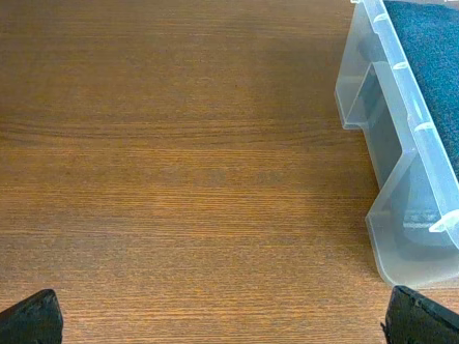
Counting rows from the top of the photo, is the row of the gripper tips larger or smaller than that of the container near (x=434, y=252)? Larger
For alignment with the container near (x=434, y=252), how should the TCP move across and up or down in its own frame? Right 13.0 cm and down 5.6 cm
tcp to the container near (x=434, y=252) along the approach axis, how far Approximately 9.9 cm
